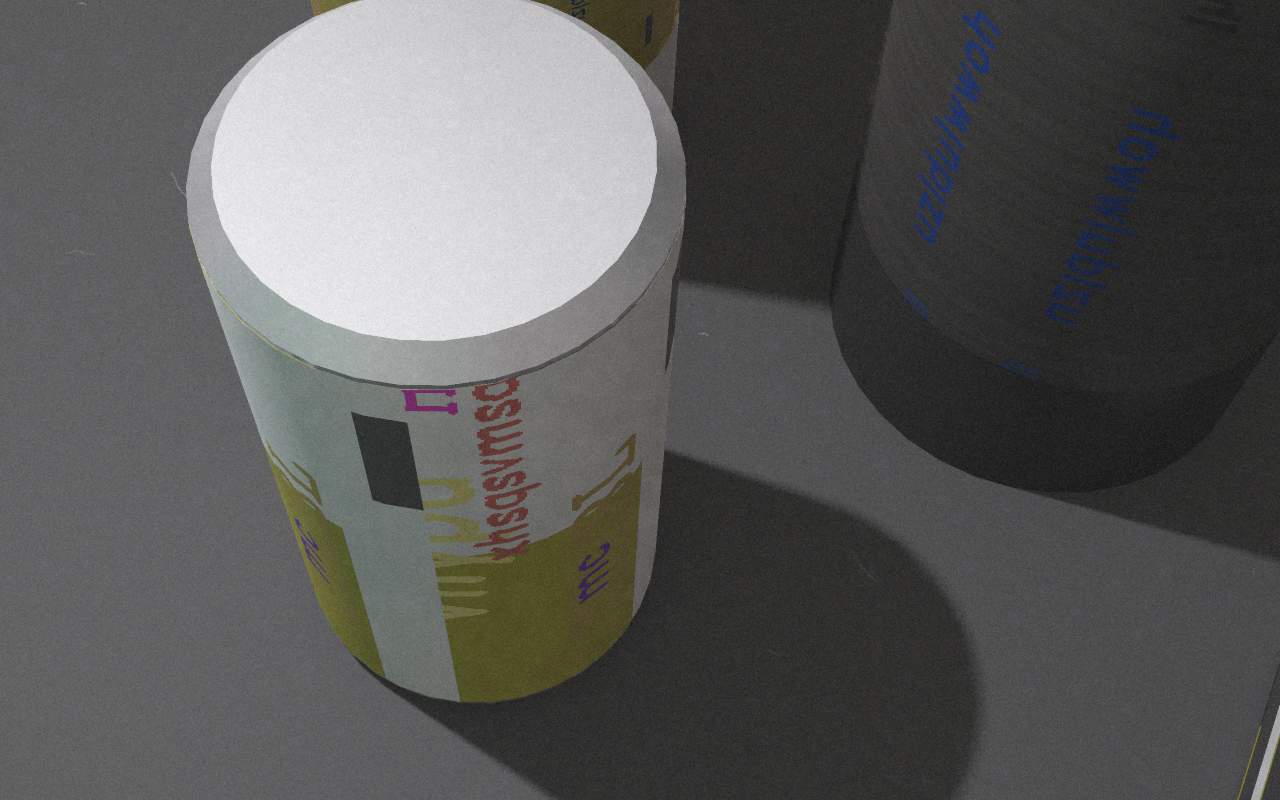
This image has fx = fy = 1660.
Operator: How far into the scene is the point at [808, 657], counting from the camera, in cm? Roughly is fine. Reply in plain English.
Robot: Along the camera's viewing axis, the point at [808, 657] is 31cm out.
Operator: So how far away from us is the point at [913, 710] in this picture, in cm? Roughly is fine. Reply in plain English.
Robot: From the look of it, the point at [913, 710] is 31cm from the camera.
Operator: Of the can at [453, 326] and the point at [940, 418], which is a longer way from the camera? Reply in plain English.
Robot: Comparing the can at [453, 326] with the point at [940, 418], the object at greater depth is the point at [940, 418].
